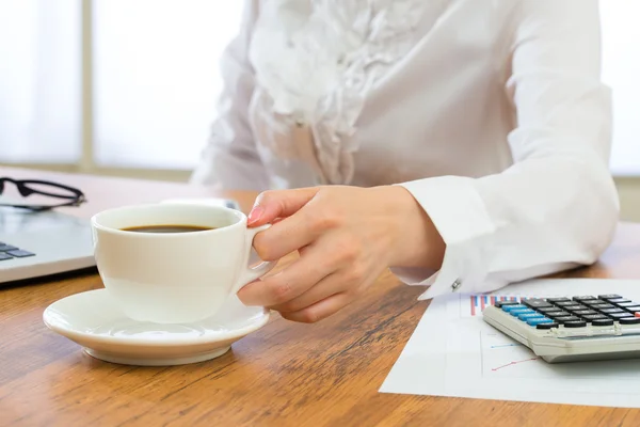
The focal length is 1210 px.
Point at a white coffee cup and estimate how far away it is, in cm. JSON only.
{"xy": [174, 261], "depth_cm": 74.0}
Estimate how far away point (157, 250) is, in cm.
73.7
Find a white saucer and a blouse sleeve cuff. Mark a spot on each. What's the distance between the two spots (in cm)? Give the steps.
White saucer: at (147, 336), depth ≈ 75.2 cm
Blouse sleeve cuff: at (456, 235), depth ≈ 95.0 cm
Offset across the image ≈ 22.1 cm
Depth offset = 95.0 − 75.2 = 19.8 cm
Distance = √(offset across the image² + depth offset²) = √(22.1² + 19.8²) = 29.7 cm
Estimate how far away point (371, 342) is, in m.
0.82
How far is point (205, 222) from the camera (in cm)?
79.6
